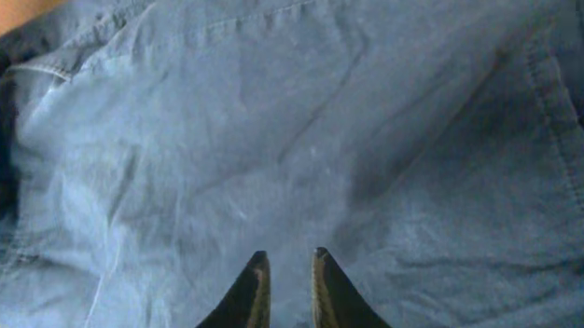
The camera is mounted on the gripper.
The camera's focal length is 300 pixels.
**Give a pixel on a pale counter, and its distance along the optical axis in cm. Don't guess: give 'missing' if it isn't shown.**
missing

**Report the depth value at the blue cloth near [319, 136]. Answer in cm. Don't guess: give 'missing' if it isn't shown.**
It's roughly 18.7 centimetres from the lens.

